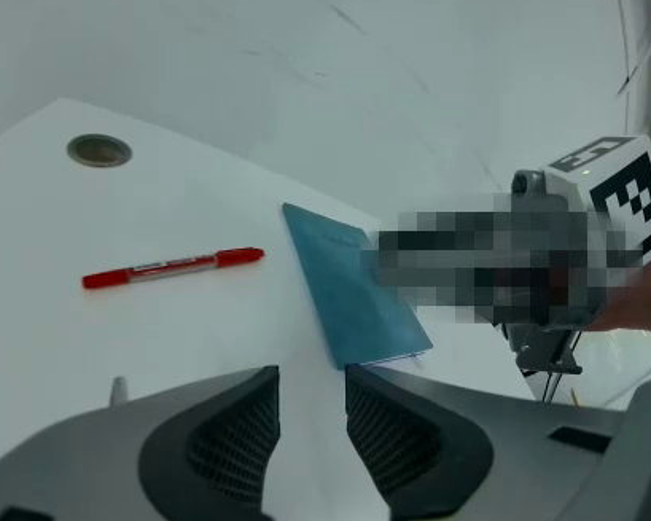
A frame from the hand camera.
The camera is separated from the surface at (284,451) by 12.1 centimetres.
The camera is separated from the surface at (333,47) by 40.1 centimetres.
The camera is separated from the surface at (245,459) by 7.5 centimetres.
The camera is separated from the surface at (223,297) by 16.9 centimetres.
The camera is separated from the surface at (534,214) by 12.6 centimetres.
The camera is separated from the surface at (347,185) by 67.4 centimetres.
